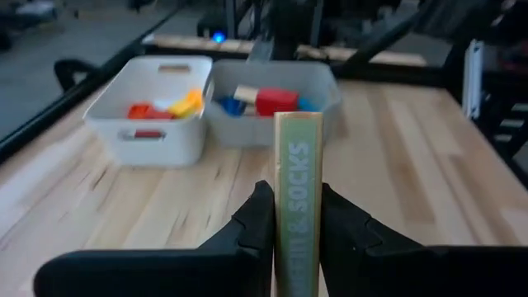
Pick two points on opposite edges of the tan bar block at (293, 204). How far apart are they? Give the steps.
Real size ≈ 1.3 cm
Endpoints: (275, 204), (320, 204)
Size in pixels = 320 − 275 = 45 px
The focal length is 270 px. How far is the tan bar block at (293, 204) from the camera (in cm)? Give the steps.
Depth = focal length × real size ÷ size in pixels = 270 × 1.3 ÷ 45 = 7.8 cm
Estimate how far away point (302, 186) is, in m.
0.077
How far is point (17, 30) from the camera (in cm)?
348.9
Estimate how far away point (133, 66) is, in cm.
44.3
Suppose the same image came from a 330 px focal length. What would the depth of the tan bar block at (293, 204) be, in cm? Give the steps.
Depth = focal length × real size ÷ size in pixels = 330 × 1.3 ÷ 45 = 9.5 cm
